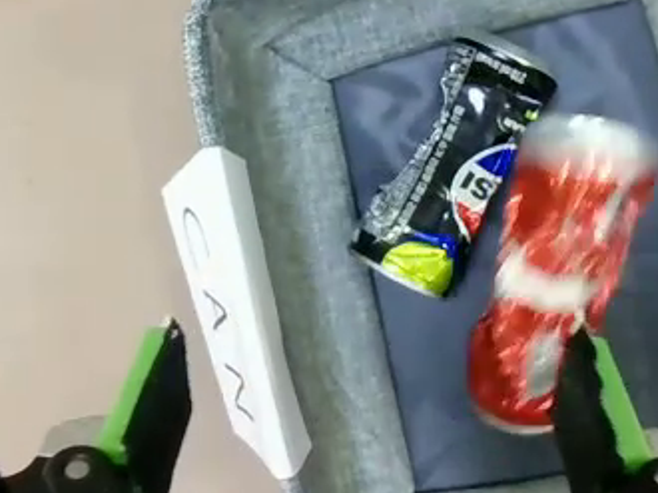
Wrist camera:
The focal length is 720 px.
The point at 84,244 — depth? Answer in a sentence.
From where the picture was taken, the point at 84,244 is about 393 millimetres away.
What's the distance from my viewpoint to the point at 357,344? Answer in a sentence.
The z-distance from the camera to the point at 357,344 is 344 millimetres.
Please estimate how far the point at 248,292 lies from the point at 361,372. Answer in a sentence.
distance from the point at 248,292 to the point at 361,372 is roughly 100 millimetres
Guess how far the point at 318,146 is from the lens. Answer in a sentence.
Seen from the camera, the point at 318,146 lies at a depth of 344 millimetres.
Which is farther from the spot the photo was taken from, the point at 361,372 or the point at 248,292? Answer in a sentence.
Measured from the camera, the farther of the point at 361,372 and the point at 248,292 is the point at 361,372.
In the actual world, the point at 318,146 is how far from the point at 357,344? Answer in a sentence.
The point at 318,146 and the point at 357,344 sit about 96 millimetres from each other.
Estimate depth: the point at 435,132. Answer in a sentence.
The point at 435,132 is at a depth of 301 millimetres.
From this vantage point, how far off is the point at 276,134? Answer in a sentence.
In camera coordinates, the point at 276,134 has a depth of 336 millimetres.
